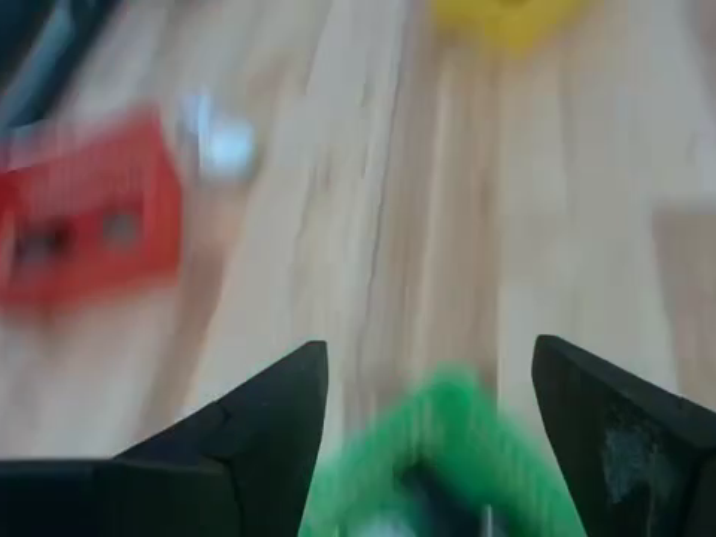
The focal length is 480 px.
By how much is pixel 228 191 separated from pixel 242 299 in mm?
94

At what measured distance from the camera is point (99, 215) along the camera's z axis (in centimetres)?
37.6

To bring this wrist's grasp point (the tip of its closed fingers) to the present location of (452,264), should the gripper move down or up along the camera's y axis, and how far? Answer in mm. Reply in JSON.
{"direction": "up", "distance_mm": 22}

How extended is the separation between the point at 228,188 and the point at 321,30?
7.30 inches

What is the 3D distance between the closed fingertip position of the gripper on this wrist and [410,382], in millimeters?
158

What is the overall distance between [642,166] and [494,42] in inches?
5.82

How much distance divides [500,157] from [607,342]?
14.3 cm

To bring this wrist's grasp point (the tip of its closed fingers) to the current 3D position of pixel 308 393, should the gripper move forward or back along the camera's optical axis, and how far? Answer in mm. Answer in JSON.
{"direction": "back", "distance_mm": 22}

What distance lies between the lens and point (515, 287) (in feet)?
0.898

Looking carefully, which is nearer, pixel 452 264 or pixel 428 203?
pixel 452 264

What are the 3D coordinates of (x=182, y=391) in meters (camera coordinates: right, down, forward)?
(-0.103, 0.073, 0.291)

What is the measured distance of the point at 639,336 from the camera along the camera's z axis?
9.58 inches

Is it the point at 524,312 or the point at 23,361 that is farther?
the point at 23,361

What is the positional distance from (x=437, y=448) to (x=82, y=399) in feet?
0.738

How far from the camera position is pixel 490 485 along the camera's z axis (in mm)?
197

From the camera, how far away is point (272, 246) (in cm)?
33.0

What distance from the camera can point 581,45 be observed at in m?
0.360

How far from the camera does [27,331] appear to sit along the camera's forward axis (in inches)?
13.44

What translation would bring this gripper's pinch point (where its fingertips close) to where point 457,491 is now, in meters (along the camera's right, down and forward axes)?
(0.025, 0.076, 0.095)

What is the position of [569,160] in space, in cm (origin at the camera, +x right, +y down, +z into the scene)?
(13.9, -7.1, 31.0)

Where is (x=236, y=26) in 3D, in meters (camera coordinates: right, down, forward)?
(-0.117, -0.235, 0.477)

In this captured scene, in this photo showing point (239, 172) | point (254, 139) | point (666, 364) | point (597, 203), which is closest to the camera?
point (666, 364)

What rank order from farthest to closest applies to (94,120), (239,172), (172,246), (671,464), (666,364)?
1. (94,120)
2. (239,172)
3. (172,246)
4. (666,364)
5. (671,464)

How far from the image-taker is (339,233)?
322 mm

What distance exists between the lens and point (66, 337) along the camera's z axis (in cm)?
33.1

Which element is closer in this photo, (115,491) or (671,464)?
(115,491)

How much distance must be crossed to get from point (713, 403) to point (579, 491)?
0.191m
